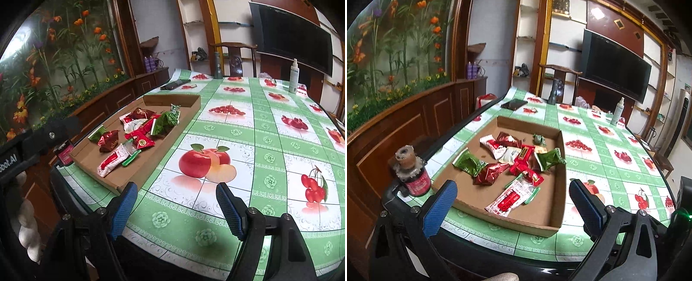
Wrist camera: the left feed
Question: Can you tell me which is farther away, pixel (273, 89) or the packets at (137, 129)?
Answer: pixel (273, 89)

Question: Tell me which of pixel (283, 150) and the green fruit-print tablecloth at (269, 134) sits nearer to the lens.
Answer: pixel (283, 150)

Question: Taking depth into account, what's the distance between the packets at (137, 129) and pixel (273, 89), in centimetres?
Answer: approximately 59.1 cm

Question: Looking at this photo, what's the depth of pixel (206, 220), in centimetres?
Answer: approximately 13.3 cm

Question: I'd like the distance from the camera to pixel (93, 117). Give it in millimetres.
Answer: approximately 957 mm

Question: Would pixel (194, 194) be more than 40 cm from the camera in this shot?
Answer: no

